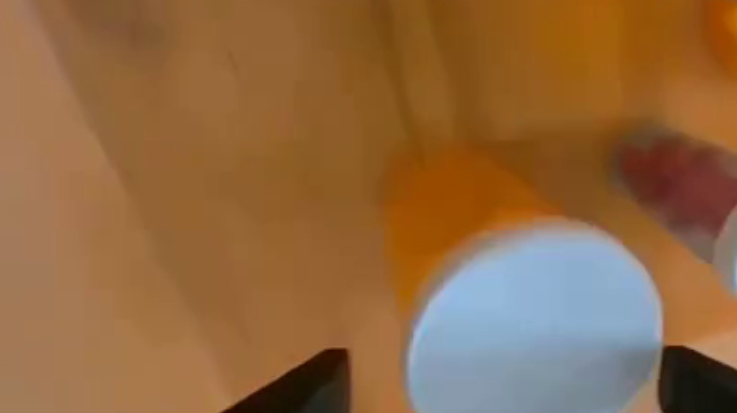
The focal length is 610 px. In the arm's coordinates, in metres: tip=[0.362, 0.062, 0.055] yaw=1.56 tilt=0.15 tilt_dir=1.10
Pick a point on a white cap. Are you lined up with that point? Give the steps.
White cap: pixel (534, 333)
Going straight down, the gripper lands at: (515, 368)
Offset right in the picture ≈ 0.000 m
Offset up in the picture ≈ 0.014 m
Picture right, in the arm's axes = (cos(yaw), sin(yaw)) = (cos(1.56), sin(1.56)) = (0.011, 1.000)
Picture up, in the arm's axes = (-sin(yaw), cos(yaw)) = (-1.000, 0.011)
Move = offset right * picture right + offset up * picture up = 0.000 * (0.011, 1.000) + 0.014 * (-1.000, 0.011) = (-0.014, 0.000) m
Target = tip + move = (0.362, 0.062) + (-0.014, 0.000) = (0.348, 0.062) m
Length of the move = sqrt((-0.014)^2 + 0.000^2) = 0.014 m
Lined up (within 0.02 m)? 0.014 < 0.02, so yes
